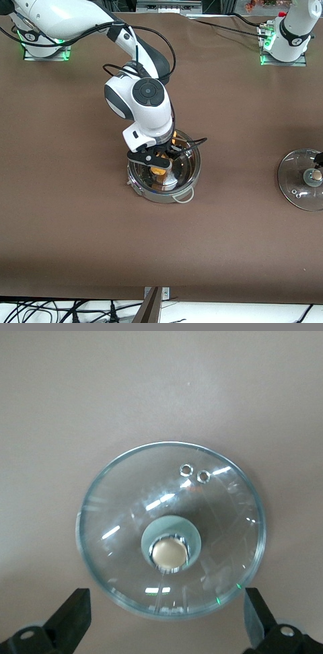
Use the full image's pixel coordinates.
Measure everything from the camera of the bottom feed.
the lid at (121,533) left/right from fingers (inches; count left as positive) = 3
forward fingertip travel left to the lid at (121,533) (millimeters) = 168
